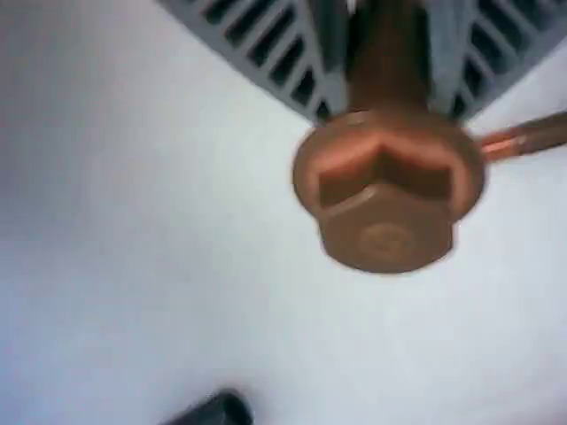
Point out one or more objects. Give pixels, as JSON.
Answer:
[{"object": "copper-coloured hex-head bolt", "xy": [389, 189]}]

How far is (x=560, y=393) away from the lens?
229 millimetres
